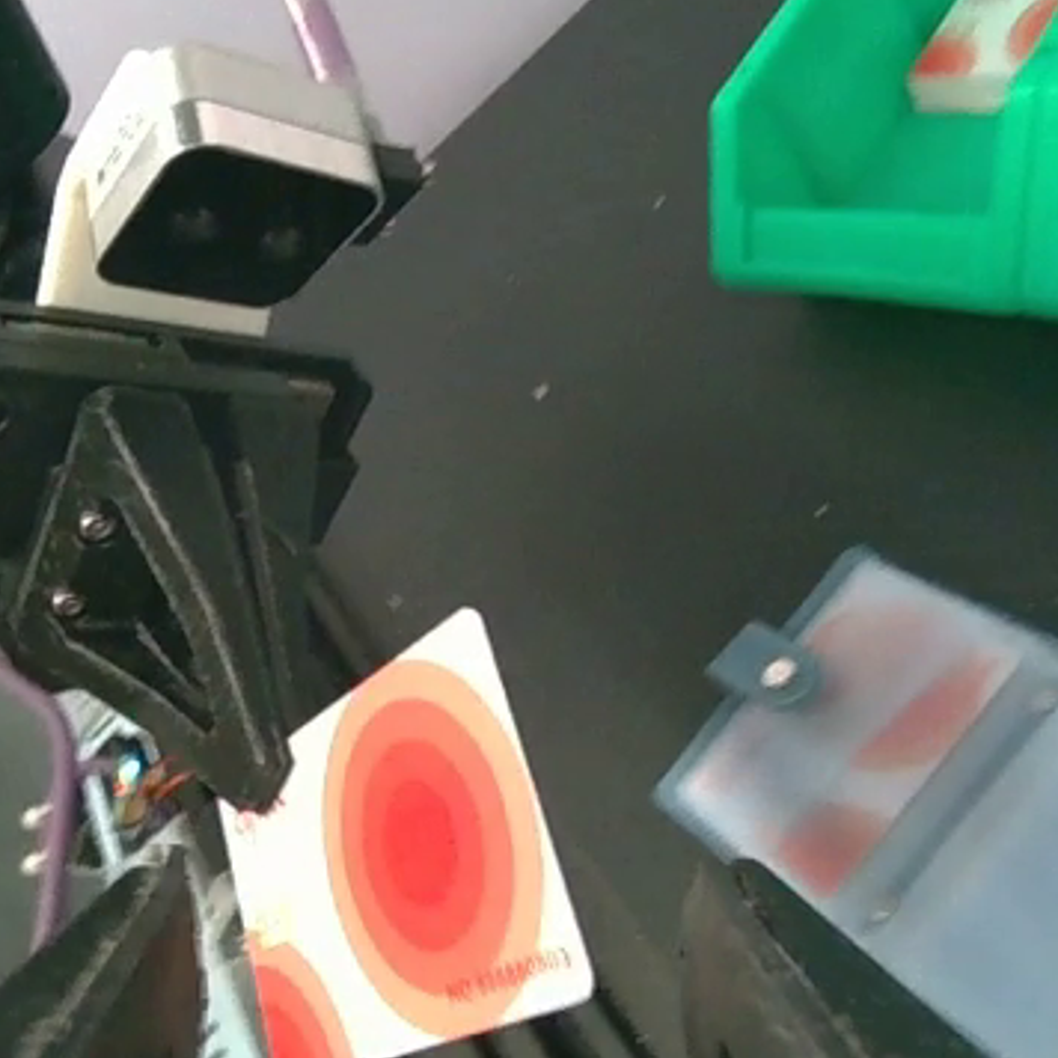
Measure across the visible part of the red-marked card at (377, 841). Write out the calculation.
Real size ≈ 5.2 cm
Edge pixels: (336, 706), (439, 1041)
Size in the image = sqrt((439 - 336)^2 + (1041 - 706)^2) = 350 px
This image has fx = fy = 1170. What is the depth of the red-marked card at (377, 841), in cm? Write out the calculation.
Depth = focal length * real size / size in the image = 1170 * 5.2 / 350 = 17.4 cm
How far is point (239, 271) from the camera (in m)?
0.23
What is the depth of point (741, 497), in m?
0.41
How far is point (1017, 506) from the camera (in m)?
0.35
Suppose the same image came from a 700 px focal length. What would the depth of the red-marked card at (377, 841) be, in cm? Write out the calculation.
Depth = focal length * real size / size in the image = 700 * 5.2 / 350 = 10.4 cm
